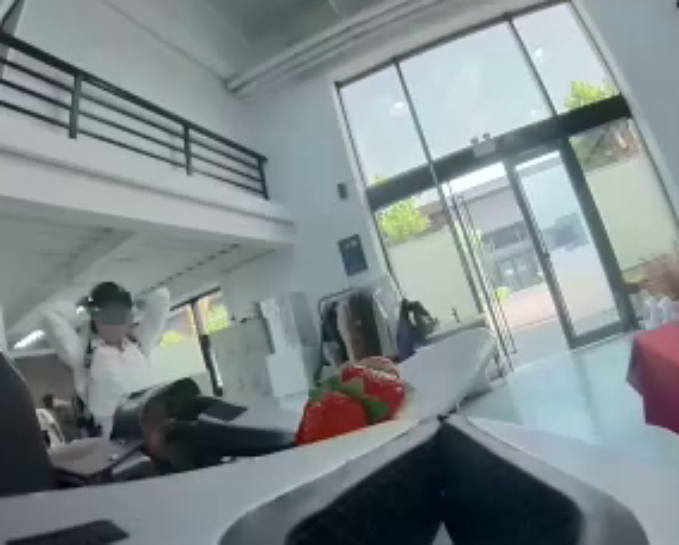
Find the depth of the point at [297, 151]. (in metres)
4.766m.

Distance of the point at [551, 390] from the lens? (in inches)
104.3in.

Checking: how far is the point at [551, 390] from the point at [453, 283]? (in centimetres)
178.0cm.

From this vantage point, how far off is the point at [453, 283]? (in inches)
162.0in.

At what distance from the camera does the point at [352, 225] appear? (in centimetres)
438.0cm.

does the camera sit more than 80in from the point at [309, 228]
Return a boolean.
True

